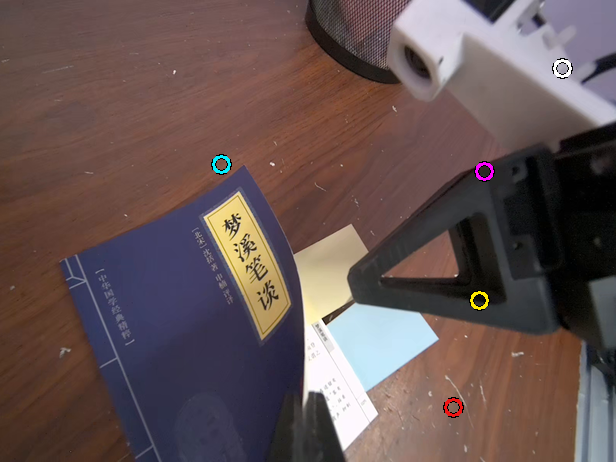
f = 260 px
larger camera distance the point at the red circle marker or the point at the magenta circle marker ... point at the red circle marker
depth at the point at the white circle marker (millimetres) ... 105
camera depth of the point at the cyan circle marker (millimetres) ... 232
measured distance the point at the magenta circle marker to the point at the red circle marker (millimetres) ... 192
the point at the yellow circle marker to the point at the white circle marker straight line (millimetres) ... 91
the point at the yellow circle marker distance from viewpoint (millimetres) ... 113
